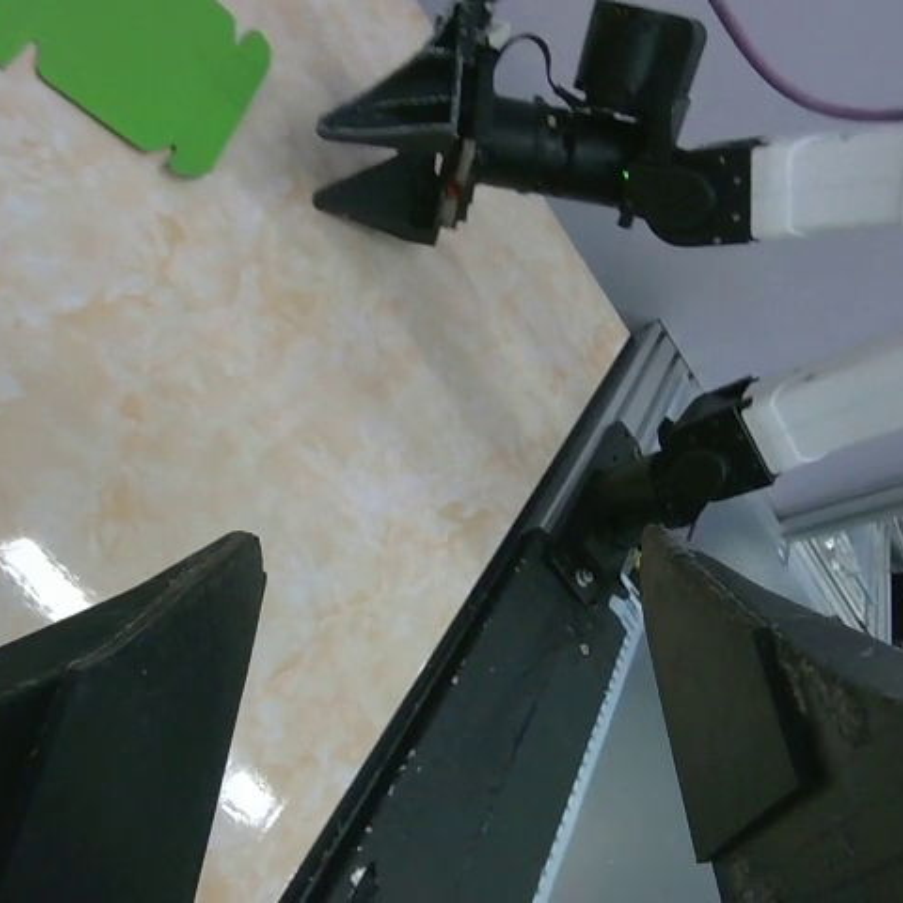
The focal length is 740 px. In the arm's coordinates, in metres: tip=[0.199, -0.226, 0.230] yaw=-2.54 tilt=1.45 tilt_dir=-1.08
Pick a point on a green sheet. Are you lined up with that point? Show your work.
Green sheet: at (158, 70)
Where the gripper would land if lowered vertically: (80, 709)
Error right in the picture ≈ -0.051 m (as if seen from straight overhead; perspective puts the point's pixel right of the landing spot)
Error up in the picture ≈ 0.352 m
Picture right, in the arm's axes = (cos(yaw), sin(yaw)) = (cos(-2.54), sin(-2.54)) = (-0.824, -0.566)
Picture up, in the arm's axes = (-sin(yaw), cos(yaw)) = (0.566, -0.824)
Move = error right * picture right + error up * picture up = -0.051 * (-0.824, -0.566) + 0.352 * (0.566, -0.824) = (0.241, -0.261) m
New position = tip + move = (0.199, -0.226) + (0.241, -0.261) = (0.440, -0.487) m
Length of the move = sqrt(0.241^2 + (-0.261)^2) = 0.355 m
Lined up (within 0.02 m)? 0.355 >= 0.02, so no
